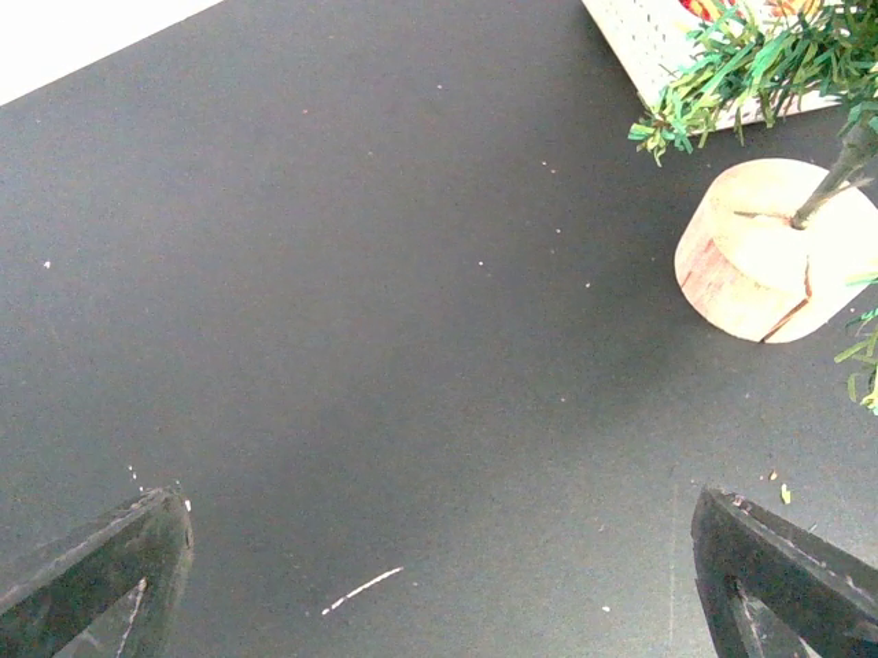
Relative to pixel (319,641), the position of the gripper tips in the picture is higher.
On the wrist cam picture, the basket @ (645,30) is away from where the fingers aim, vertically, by 10.3 cm up.
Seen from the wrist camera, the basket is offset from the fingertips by 14.9 cm to the right.
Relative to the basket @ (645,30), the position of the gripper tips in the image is lower.
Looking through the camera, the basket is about 40.5 cm away.
